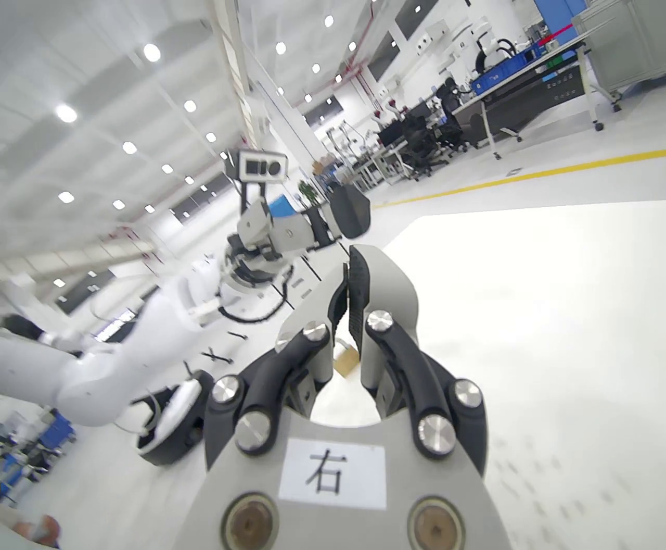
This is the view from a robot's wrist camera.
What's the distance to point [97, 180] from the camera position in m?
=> ~4.25 m.
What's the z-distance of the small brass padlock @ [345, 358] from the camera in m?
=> ~0.40 m.
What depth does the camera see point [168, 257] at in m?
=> ~6.02 m.
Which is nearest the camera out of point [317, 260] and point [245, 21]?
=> Point [317, 260].
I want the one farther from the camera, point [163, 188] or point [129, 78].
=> Point [163, 188].
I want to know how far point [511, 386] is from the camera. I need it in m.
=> ~0.22 m.
